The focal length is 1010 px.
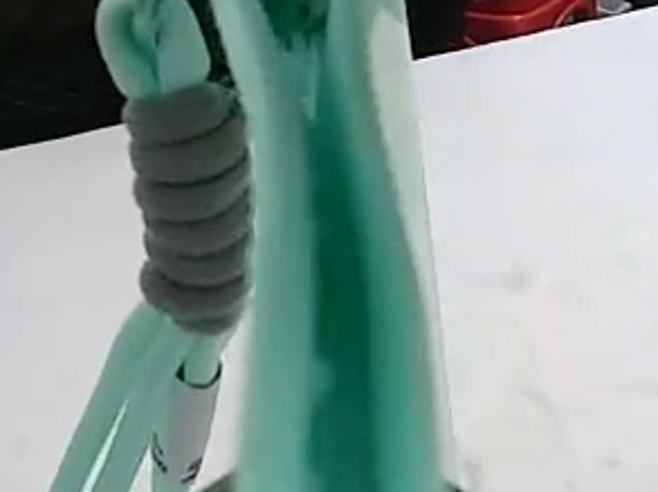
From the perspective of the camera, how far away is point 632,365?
35.8cm

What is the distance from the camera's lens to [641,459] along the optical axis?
32.5cm

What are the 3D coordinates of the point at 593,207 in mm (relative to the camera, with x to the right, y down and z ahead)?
(115, -17, 434)

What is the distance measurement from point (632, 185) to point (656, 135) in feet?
0.147

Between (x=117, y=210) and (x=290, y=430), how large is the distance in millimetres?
362

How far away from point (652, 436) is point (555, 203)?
0.440 ft

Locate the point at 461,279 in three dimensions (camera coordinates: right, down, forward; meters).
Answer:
(0.053, 0.013, 0.402)

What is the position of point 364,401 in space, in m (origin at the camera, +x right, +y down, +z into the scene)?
(0.004, 0.016, 0.107)

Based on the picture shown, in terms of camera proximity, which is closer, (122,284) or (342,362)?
(342,362)

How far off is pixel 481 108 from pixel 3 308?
244 mm

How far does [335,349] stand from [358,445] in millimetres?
11

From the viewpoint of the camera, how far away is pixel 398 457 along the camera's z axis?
0.106m

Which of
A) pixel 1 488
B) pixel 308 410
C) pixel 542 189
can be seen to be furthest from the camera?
pixel 542 189

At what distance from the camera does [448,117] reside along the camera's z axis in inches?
19.61

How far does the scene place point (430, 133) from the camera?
48.8 centimetres

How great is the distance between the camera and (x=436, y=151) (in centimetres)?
47.5

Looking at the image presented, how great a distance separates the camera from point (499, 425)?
34.0 centimetres

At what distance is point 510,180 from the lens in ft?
1.486

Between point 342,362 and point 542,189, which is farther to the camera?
point 542,189

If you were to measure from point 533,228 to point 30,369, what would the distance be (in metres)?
0.209

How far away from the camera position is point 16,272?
1.395 feet

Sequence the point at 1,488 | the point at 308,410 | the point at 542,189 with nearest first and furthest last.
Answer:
1. the point at 308,410
2. the point at 1,488
3. the point at 542,189

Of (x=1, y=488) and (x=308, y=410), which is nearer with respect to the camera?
(x=308, y=410)
